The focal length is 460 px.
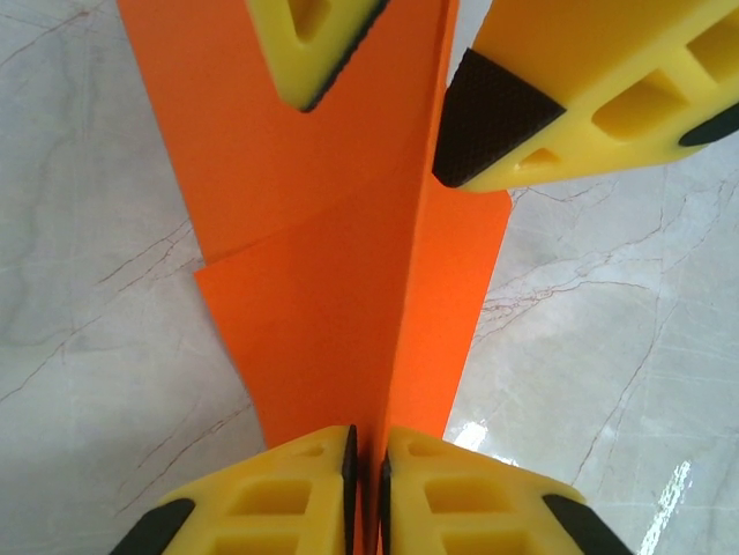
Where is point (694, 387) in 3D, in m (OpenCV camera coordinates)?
(0.116, 0.038, 0.157)

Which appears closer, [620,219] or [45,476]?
[45,476]

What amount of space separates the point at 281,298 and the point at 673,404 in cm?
13.7

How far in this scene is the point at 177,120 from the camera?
0.392 feet

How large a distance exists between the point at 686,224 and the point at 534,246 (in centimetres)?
8.3

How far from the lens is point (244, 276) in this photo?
111 mm

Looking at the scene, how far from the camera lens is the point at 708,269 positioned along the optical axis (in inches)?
7.08

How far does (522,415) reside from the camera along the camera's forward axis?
0.426 feet

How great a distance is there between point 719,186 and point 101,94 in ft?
0.795

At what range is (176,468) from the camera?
9.7 centimetres

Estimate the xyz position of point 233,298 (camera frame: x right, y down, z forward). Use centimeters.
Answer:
(-3.1, 0.5, 11.0)

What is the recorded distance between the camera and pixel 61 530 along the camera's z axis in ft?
0.285

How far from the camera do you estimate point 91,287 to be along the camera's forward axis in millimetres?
101

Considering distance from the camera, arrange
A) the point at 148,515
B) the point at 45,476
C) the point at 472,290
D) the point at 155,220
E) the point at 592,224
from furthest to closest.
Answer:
the point at 592,224
the point at 472,290
the point at 155,220
the point at 45,476
the point at 148,515

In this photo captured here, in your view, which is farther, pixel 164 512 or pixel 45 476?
pixel 45 476

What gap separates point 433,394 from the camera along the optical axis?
12.3cm

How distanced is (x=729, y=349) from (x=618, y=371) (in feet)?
0.195
